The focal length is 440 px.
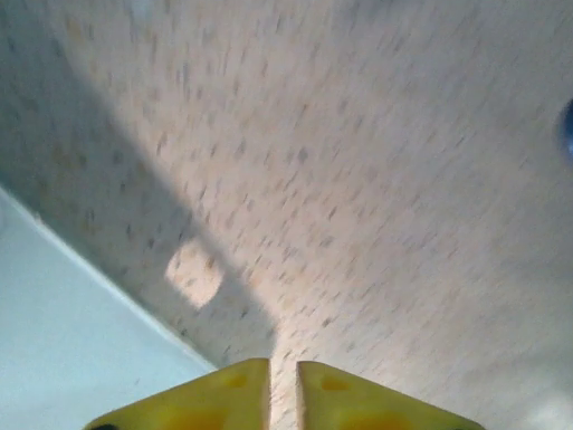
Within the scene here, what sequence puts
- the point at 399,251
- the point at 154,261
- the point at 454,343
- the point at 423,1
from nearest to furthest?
the point at 154,261 → the point at 423,1 → the point at 399,251 → the point at 454,343

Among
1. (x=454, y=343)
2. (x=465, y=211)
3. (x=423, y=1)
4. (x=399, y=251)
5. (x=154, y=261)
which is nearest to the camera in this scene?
(x=154, y=261)

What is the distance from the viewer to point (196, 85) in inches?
5.06

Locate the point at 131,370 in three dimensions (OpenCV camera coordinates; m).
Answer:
(-0.047, 0.047, 0.130)

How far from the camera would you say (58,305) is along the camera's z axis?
0.373 feet

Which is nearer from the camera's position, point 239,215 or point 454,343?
point 239,215

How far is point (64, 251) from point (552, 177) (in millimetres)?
323

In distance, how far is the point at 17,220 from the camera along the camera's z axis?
10.5cm

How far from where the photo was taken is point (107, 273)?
0.12 metres

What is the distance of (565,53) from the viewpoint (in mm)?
285

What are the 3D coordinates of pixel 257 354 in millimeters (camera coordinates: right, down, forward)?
(-11, 54, 166)

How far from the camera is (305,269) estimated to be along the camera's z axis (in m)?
0.17

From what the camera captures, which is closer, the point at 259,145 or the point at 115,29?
the point at 115,29

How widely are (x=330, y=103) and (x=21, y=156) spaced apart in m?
0.10

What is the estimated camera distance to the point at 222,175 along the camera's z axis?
0.14 m

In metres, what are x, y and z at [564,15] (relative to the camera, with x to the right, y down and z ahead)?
(0.172, -0.124, 0.273)

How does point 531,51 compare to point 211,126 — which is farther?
point 531,51

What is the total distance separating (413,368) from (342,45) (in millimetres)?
178

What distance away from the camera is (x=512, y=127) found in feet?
0.85

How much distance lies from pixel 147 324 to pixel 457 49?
7.22 inches

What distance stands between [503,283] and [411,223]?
0.13 meters

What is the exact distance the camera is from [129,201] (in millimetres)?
122

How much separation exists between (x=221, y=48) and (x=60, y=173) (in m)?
0.06
